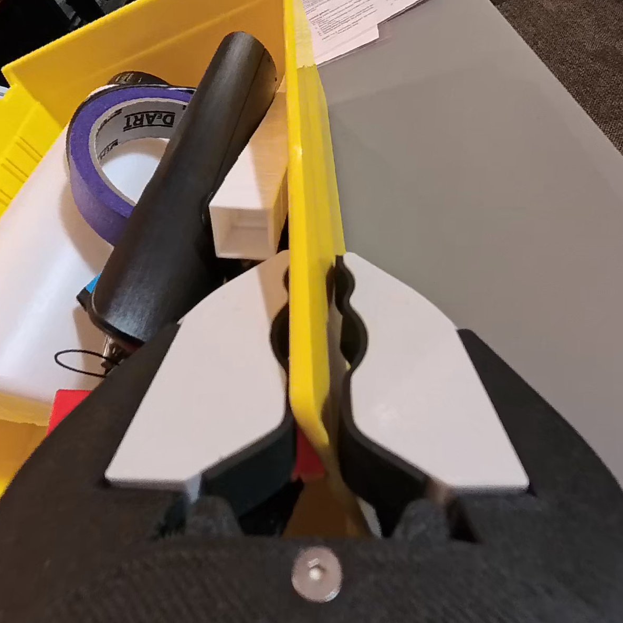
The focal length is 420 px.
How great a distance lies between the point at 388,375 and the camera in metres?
0.085

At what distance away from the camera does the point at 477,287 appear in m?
0.184

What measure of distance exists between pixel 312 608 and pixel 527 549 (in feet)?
0.099

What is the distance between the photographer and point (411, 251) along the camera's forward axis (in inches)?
8.15

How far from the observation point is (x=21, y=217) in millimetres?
190

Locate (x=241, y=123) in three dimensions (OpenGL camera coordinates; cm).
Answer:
(-2.8, 7.7, -16.8)

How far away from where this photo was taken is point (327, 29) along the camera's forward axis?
0.363 meters

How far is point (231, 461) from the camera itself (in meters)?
0.069

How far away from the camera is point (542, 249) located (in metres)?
0.182

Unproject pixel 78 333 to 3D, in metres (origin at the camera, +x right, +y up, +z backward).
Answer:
(-0.090, -0.008, -0.167)

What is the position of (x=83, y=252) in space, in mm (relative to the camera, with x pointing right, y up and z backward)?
(-99, 26, -184)

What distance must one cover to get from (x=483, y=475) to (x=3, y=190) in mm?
292

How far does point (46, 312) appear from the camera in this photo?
166 mm

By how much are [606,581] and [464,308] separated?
13.4 centimetres

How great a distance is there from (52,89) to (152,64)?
2.88 inches

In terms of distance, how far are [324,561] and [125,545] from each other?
2.7 centimetres

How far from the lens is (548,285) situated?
17.3 centimetres

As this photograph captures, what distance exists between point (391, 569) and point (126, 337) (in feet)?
0.320
